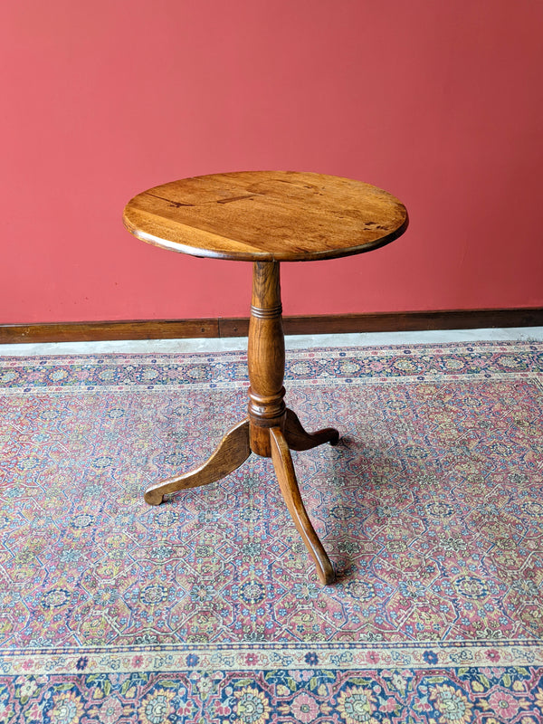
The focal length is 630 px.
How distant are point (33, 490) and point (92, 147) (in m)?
1.44

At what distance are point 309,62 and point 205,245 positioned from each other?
153cm

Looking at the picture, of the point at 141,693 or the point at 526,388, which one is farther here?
the point at 526,388

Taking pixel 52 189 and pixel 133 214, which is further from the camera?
pixel 52 189

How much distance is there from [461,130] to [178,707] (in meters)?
2.40

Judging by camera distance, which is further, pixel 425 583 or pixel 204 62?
pixel 204 62

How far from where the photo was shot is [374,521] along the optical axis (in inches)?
75.7

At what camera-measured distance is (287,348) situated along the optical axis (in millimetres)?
2922

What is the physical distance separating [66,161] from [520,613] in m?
2.36

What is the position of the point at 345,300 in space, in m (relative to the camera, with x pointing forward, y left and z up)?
(2.97, -0.35, 0.29)

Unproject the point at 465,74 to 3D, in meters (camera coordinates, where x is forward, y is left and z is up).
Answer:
(2.58, -0.80, 1.18)

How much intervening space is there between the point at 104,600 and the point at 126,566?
4.8 inches

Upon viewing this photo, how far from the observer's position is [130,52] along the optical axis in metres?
2.48

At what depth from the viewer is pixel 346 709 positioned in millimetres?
1403

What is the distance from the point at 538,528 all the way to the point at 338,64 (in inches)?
74.7

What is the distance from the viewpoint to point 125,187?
2701 millimetres

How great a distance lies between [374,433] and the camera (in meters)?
2.32

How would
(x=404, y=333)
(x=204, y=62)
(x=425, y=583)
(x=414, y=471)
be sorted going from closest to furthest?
1. (x=425, y=583)
2. (x=414, y=471)
3. (x=204, y=62)
4. (x=404, y=333)

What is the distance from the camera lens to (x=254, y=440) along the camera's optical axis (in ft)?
6.29

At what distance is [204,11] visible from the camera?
2432 millimetres

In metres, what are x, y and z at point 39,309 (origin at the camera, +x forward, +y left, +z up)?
(2.93, 1.09, 0.25)

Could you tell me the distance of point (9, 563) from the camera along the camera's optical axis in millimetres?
1791

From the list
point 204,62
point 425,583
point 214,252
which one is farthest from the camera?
point 204,62
